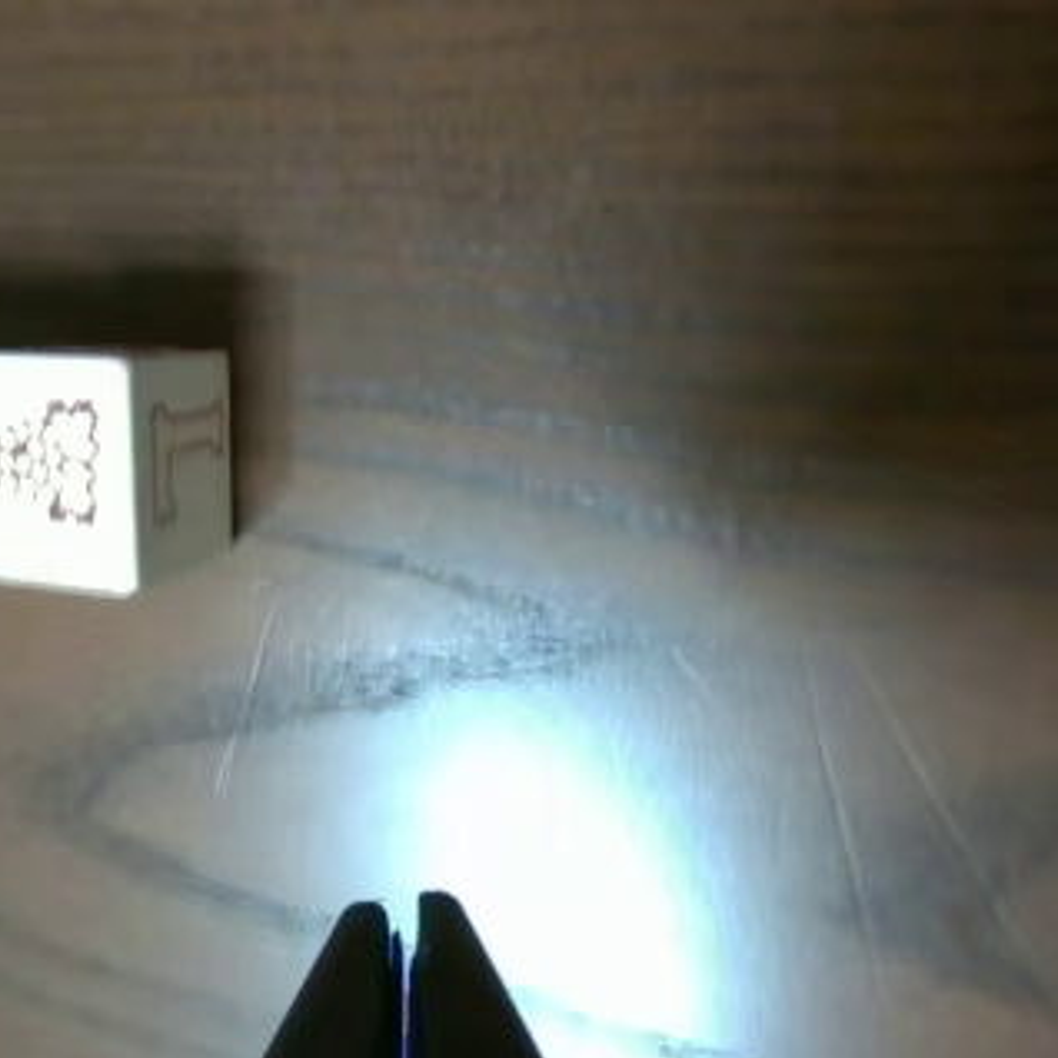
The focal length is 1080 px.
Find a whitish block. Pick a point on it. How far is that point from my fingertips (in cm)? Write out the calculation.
Where the fingertips would meet: at (380, 990), depth: about 9.5 cm
Whitish block: at (84, 450), depth: about 14.0 cm
Forward = object depth - fingertip depth = 14.0 - 9.5 = 4.5 cm
Right of the fingertips: about -3.8 cm
Down from the fingertips: about -5.3 cm
Total distance = sqrt(forward^2 + right^2 + down^2) = sqrt(4.5^2 + (-3.8)^2 + (-5.3)^2) = 7.9 cm
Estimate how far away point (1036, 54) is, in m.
0.119
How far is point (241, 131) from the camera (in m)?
0.154
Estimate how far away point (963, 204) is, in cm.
12.5
